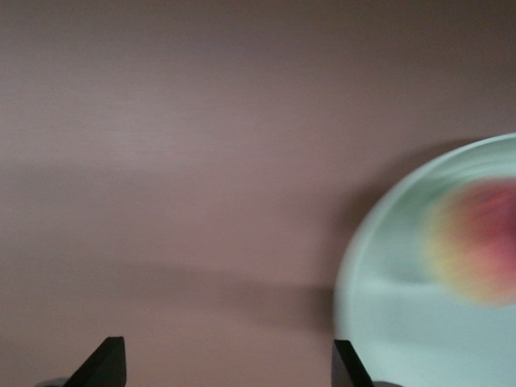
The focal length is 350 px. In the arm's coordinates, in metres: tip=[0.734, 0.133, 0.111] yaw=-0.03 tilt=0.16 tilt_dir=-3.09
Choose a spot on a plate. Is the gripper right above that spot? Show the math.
Plate: pixel (451, 349)
Where the gripper would land: (262, 278)
Offset right in the image ~ 0.137 m
Offset up in the image ~ -0.048 m
Image right, in the arm's axes = (cos(yaw), sin(yaw)) = (cos(-0.03), sin(-0.03)) = (1.000, -0.030)
Image up, in the arm's axes = (-sin(yaw), cos(yaw)) = (0.030, 1.000)
Move = offset right * image right + offset up * image up = 0.137 * (1.000, -0.030) + (-0.048) * (0.030, 1.000) = (0.136, -0.052) m
New position = tip + move = (0.734, 0.133) + (0.136, -0.052) = (0.870, 0.081) m
Length of the move = sqrt(0.136**2 + (-0.052)**2) = 0.146 m
Lined up (within 0.02 m)? 0.146 >= 0.02, so no
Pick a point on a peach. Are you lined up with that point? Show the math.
Peach: pixel (483, 231)
Where the gripper would land: (262, 278)
Offset right in the image ~ 0.152 m
Offset up in the image ~ 0.040 m
Image right, in the arm's axes = (cos(yaw), sin(yaw)) = (cos(-0.03), sin(-0.03)) = (1.000, -0.030)
Image up, in the arm's axes = (-sin(yaw), cos(yaw)) = (0.030, 1.000)
Move = offset right * image right + offset up * image up = 0.152 * (1.000, -0.030) + 0.040 * (0.030, 1.000) = (0.153, 0.035) m
New position = tip + move = (0.734, 0.133) + (0.153, 0.035) = (0.887, 0.168) m
Length of the move = sqrt(0.153**2 + 0.035**2) = 0.157 m
Lined up (within 0.02 m)? 0.157 >= 0.02, so no
